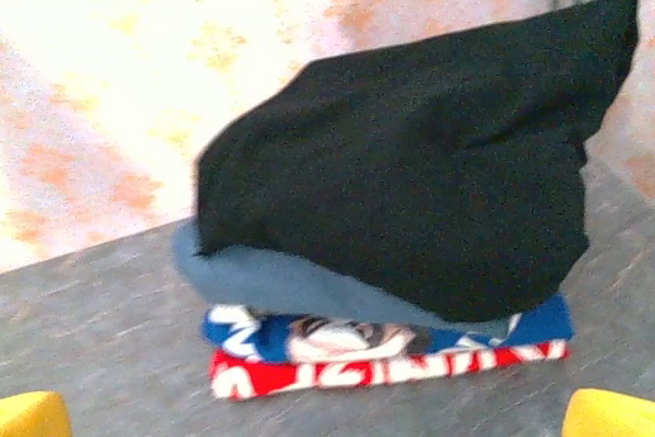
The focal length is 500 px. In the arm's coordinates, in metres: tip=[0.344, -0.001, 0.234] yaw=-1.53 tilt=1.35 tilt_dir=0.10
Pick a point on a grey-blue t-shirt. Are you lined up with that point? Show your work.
Grey-blue t-shirt: pixel (271, 289)
Spot straight below the gripper: below the image
Error right in the image ≈ -0.058 m
Error up in the image ≈ 0.156 m
Image right, in the arm's axes = (cos(yaw), sin(yaw)) = (cos(-1.53), sin(-1.53)) = (0.041, -0.999)
Image up, in the arm's axes = (-sin(yaw), cos(yaw)) = (0.999, 0.041)
Move = error right * image right + error up * image up = -0.058 * (0.041, -0.999) + 0.156 * (0.999, 0.041) = (0.153, 0.064) m
Goal = tip + move = (0.344, -0.001) + (0.153, 0.064) = (0.497, 0.063) m
Distance to move = sqrt(0.153^2 + 0.064^2) = 0.166 m
Lined up (within 0.02 m)? 0.166 >= 0.02, so no
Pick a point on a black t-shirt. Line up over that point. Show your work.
Black t-shirt: pixel (411, 169)
Spot straight below the gripper: below the image
Error right in the image ≈ 0.033 m
Error up in the image ≈ 0.148 m
Image right, in the arm's axes = (cos(yaw), sin(yaw)) = (cos(-1.53), sin(-1.53)) = (0.041, -0.999)
Image up, in the arm's axes = (-sin(yaw), cos(yaw)) = (0.999, 0.041)
Move = error right * image right + error up * image up = 0.033 * (0.041, -0.999) + 0.148 * (0.999, 0.041) = (0.149, -0.027) m
Goal = tip + move = (0.344, -0.001) + (0.149, -0.027) = (0.493, -0.028) m
Distance to move = sqrt(0.149^2 + (-0.027)^2) = 0.151 m
Lined up before moving (within 0.02 m)? 0.151 >= 0.02, so no
